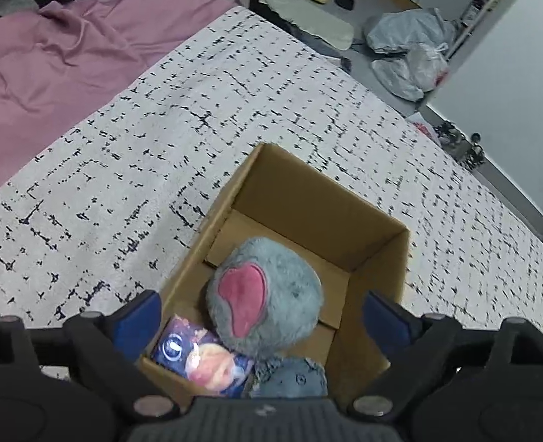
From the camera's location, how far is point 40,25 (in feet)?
1.30

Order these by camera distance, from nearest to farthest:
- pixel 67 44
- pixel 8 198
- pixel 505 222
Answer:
pixel 8 198, pixel 67 44, pixel 505 222

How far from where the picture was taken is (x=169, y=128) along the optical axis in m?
0.39

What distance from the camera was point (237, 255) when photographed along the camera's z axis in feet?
0.92

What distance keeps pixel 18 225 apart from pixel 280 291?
0.24m

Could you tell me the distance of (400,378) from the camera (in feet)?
0.23

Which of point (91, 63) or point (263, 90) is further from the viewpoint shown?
point (263, 90)

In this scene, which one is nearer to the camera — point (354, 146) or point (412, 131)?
point (354, 146)

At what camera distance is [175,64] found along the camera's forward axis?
46.6 centimetres

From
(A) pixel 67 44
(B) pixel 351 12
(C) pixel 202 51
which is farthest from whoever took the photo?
(B) pixel 351 12

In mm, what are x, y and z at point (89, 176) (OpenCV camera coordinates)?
(-178, -42, 336)

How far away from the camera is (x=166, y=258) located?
1.028ft

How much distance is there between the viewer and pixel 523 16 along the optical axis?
985 mm

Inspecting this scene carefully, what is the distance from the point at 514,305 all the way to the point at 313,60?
51.0 centimetres

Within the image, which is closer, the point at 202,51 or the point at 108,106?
the point at 108,106

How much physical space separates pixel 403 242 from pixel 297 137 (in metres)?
0.22

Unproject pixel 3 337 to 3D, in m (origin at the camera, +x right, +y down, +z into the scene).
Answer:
(-0.070, 0.031, 0.077)

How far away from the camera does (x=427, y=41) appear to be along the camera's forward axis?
4.582ft

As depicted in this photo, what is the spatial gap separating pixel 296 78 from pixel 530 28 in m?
1.13

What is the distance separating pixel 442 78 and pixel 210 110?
133.5 centimetres

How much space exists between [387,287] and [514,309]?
1.115ft

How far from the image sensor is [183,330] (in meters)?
0.27

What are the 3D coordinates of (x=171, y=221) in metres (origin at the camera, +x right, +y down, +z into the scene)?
(-0.092, 0.001, 0.336)
